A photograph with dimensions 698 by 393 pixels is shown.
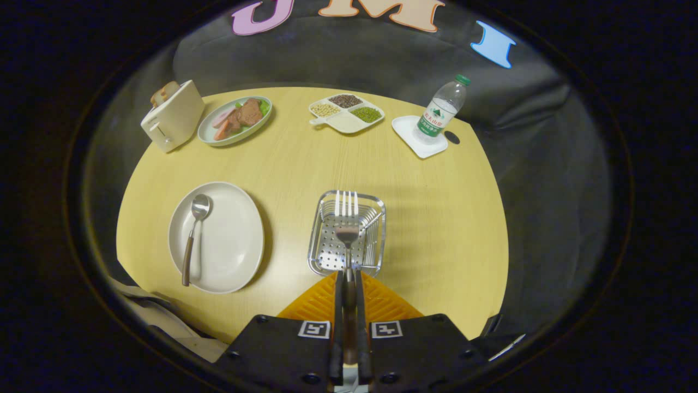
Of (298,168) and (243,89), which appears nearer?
(298,168)

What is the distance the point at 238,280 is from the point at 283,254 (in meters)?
0.095

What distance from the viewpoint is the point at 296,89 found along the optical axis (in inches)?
17.22

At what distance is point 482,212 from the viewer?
33.8 centimetres

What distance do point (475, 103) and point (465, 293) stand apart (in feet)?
2.150

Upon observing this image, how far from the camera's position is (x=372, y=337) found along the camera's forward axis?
0.054 m

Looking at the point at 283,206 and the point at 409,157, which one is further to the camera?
the point at 409,157

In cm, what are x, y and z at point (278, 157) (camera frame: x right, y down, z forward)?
(-14.8, -10.6, 32.8)

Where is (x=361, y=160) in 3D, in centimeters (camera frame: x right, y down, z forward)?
(1.7, -9.8, 34.6)

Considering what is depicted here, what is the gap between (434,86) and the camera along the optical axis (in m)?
0.417

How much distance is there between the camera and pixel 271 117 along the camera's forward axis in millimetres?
373

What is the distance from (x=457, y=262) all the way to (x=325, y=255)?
0.252 m

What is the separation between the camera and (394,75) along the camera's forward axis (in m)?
0.414

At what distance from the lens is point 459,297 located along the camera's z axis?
0.856ft

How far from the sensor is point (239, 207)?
0.871 ft

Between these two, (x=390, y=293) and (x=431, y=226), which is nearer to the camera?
(x=390, y=293)

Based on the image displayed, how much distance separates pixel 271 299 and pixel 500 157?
902mm
